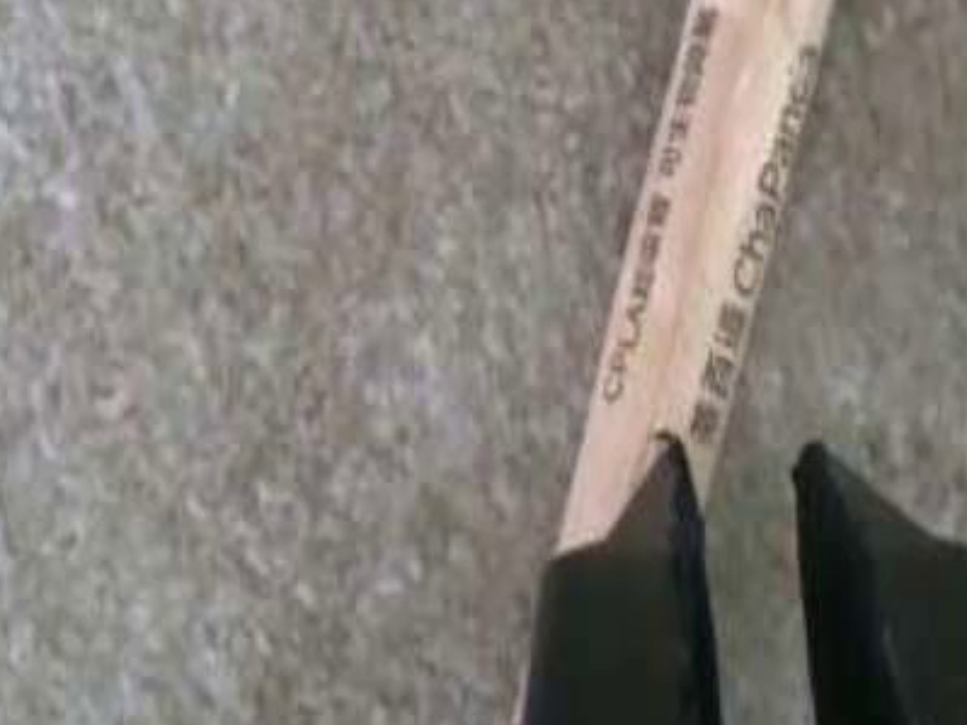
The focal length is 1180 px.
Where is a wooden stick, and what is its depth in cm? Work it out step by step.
Location: (706, 217)
Endpoints: (666, 91), (800, 125)
Span in pixels = √((800 - 666)² + (125 - 91)²) = 138 px
Actual span ≈ 1.5 cm
Depth = focal length × actual span / span in pixels = 1180 × 1.5 / 138 = 12.8 cm
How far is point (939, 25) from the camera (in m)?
0.137
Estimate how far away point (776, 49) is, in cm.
12.7
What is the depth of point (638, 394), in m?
0.131
